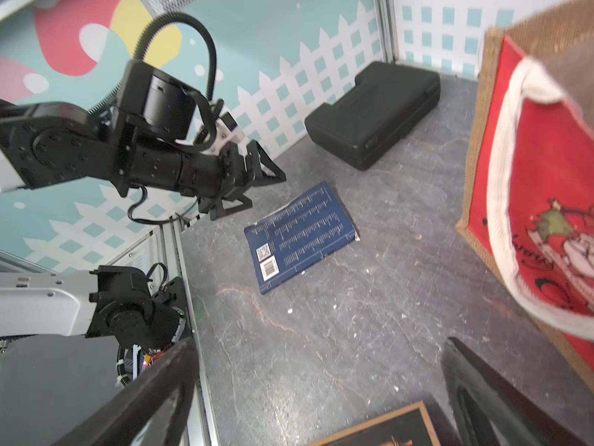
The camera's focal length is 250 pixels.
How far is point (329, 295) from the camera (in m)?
0.376
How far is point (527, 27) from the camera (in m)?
0.173
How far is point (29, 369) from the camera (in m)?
0.509
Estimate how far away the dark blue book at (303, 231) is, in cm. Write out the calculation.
Actual size ≈ 18.6 cm
Edge pixels: (253, 260), (343, 208)
Size in the image = √((343 - 253)² + (260 - 208)²) = 104 px
Distance from the camera = focal length · actual size / size in the image = 250 · 18.6 / 104 = 44.7 cm
